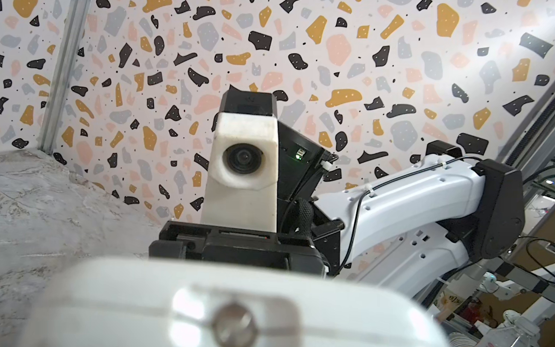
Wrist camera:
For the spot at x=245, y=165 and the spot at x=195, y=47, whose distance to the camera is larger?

spot at x=195, y=47

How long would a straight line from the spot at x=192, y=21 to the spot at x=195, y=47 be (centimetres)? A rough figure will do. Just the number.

6

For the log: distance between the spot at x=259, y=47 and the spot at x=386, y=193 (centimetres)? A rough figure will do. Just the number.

49

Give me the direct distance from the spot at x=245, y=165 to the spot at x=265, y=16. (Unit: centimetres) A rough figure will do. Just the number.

64

